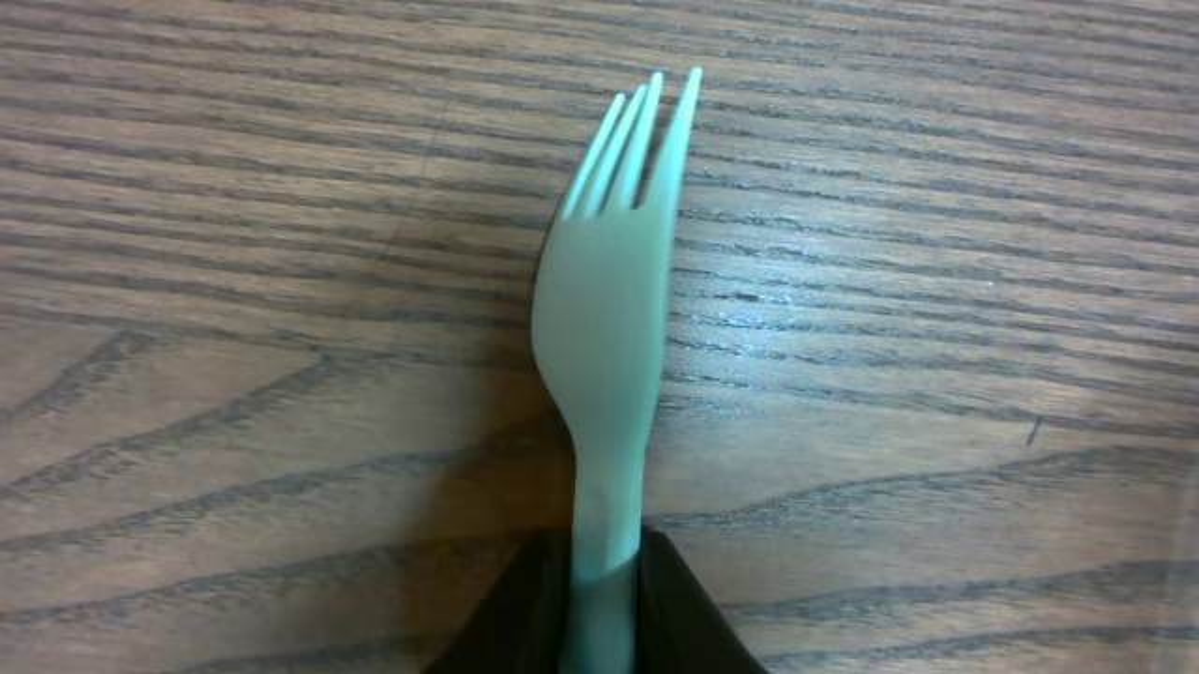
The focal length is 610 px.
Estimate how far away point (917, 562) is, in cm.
9.9
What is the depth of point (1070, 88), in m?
0.10
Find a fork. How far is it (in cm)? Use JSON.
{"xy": [606, 259], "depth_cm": 9.6}
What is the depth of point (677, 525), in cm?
9.9
